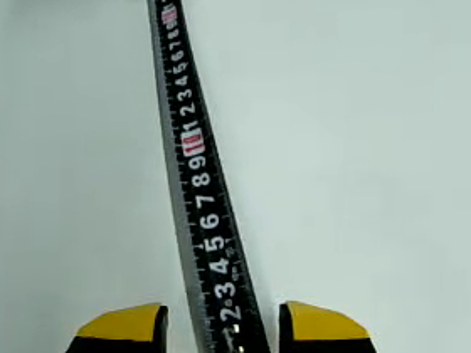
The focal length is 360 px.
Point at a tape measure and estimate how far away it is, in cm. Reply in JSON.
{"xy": [224, 306], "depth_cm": 12.7}
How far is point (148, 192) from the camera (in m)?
0.16
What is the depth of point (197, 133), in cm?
17.3
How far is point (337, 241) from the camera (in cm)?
14.8
